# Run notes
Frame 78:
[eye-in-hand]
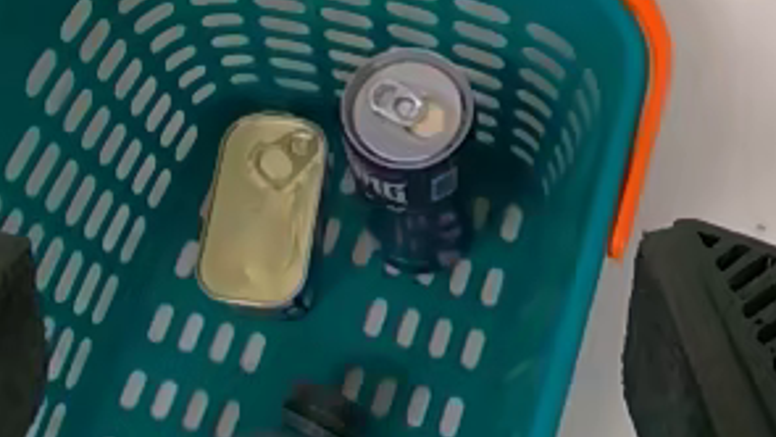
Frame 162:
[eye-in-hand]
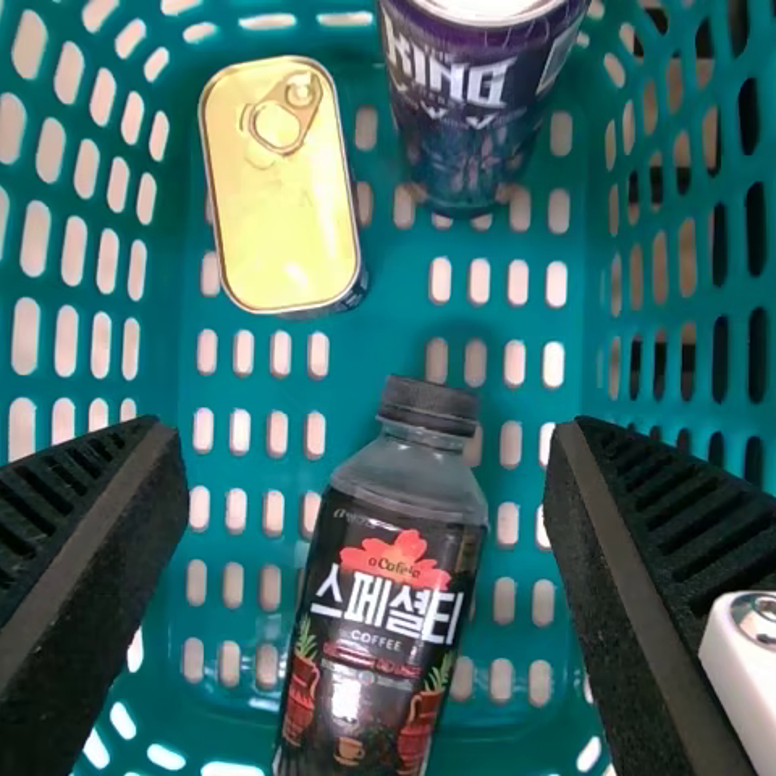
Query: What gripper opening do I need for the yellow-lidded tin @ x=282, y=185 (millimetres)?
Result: 56
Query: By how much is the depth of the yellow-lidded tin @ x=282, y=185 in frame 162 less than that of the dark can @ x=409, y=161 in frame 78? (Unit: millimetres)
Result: 167
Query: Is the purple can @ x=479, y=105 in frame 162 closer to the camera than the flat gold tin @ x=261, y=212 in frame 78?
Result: Yep
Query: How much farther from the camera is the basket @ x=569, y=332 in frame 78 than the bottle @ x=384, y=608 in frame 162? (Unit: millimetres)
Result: 107
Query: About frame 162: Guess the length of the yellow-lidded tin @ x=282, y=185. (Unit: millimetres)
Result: 102
